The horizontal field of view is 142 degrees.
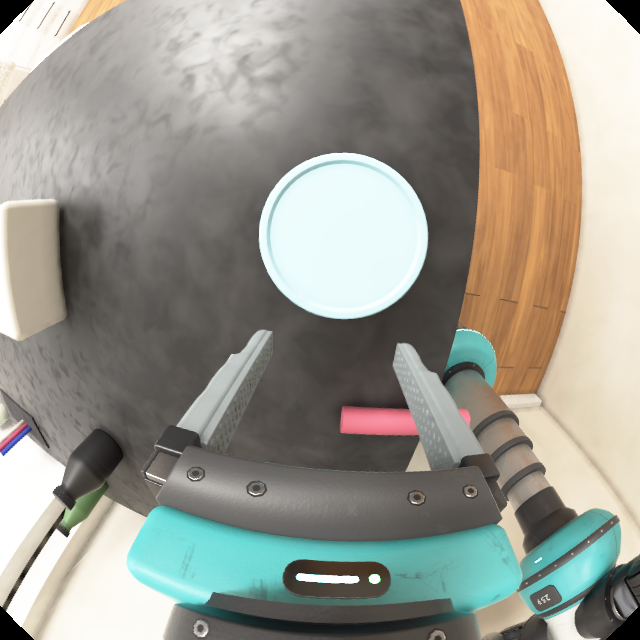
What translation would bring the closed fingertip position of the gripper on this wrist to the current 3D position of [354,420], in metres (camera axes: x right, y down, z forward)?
(0.024, 0.078, 0.067)

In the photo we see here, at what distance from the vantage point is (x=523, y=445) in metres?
0.41

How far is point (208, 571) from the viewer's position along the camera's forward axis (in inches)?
1.05

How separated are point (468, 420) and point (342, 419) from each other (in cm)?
13.8

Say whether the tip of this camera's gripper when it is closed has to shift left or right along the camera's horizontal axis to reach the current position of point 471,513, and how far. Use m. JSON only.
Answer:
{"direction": "right", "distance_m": 0.026}

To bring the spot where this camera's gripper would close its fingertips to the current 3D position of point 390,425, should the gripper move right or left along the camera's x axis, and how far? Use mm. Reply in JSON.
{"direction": "right", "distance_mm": 60}

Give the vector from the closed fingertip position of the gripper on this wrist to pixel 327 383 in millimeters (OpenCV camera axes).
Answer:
(-2, 44, 82)

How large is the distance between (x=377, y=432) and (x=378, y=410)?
0.88 inches

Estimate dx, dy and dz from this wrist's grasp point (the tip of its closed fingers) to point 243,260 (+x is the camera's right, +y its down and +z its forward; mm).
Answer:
(-76, -71, 47)

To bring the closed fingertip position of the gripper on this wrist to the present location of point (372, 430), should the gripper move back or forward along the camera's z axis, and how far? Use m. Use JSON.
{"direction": "forward", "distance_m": 0.067}

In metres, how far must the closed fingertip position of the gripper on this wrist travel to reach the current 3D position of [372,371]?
0.09

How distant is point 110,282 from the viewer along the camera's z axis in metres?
0.23

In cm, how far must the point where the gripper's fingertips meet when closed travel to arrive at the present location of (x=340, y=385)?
9.4

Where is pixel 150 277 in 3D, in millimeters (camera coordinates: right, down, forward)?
(-173, -43, 222)

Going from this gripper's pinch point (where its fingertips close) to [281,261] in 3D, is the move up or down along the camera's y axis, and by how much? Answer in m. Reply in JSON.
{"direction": "up", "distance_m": 0.055}

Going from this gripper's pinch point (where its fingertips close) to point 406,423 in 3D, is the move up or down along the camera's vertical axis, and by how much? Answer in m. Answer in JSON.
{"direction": "down", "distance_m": 0.084}

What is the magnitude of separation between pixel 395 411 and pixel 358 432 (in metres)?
0.04

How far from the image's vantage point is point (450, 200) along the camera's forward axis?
0.19 metres

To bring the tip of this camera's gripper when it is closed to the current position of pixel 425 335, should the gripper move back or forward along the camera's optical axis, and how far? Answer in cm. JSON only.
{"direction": "forward", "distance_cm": 6.1}

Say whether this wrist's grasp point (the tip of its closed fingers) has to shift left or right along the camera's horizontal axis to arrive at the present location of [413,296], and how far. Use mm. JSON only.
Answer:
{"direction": "right", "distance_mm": 73}
